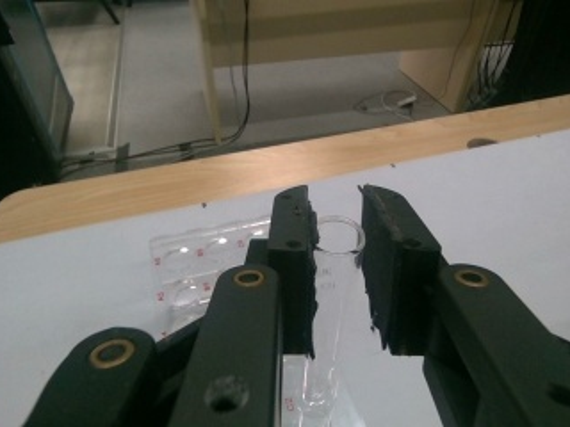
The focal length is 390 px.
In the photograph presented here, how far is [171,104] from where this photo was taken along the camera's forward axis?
1923 mm

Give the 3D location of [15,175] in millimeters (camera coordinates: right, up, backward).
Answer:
(-868, 123, -1253)

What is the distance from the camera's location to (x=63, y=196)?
15.74 inches

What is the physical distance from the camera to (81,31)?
107.41 inches

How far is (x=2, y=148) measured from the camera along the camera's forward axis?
1.175 meters

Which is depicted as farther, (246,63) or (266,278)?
(246,63)

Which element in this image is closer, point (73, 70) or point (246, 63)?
point (246, 63)

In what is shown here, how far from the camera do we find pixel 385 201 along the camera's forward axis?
96 millimetres

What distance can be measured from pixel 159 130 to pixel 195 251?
164.6 cm

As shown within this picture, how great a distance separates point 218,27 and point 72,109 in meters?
0.848

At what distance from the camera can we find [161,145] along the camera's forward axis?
64.97 inches

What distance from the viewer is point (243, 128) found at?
1.681 meters

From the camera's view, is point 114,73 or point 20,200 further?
point 114,73

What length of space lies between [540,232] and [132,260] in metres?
0.350

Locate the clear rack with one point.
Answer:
(195, 258)

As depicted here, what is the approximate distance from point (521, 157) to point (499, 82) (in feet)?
3.950

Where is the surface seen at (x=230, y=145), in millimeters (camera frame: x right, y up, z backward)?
(-225, 286, -1618)

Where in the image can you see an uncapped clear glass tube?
(333, 267)

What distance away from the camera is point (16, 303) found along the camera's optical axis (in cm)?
28.3
